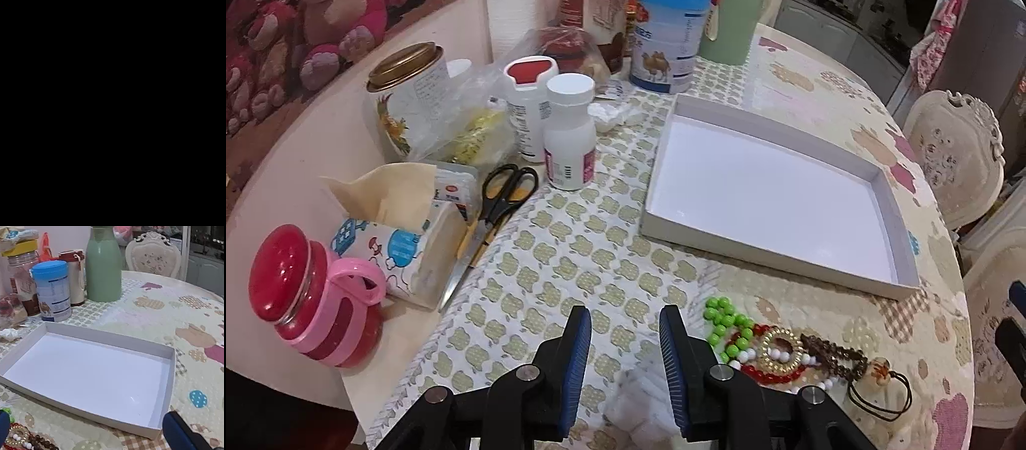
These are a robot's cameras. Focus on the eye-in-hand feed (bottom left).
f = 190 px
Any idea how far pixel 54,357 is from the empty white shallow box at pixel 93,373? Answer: 10.3 centimetres
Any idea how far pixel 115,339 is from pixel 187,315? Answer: 31.8 centimetres
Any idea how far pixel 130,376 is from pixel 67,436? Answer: 16.9 centimetres
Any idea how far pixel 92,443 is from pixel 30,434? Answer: 9.7 centimetres
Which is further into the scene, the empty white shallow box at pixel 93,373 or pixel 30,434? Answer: the empty white shallow box at pixel 93,373
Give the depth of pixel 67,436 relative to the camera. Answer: 25.1 centimetres
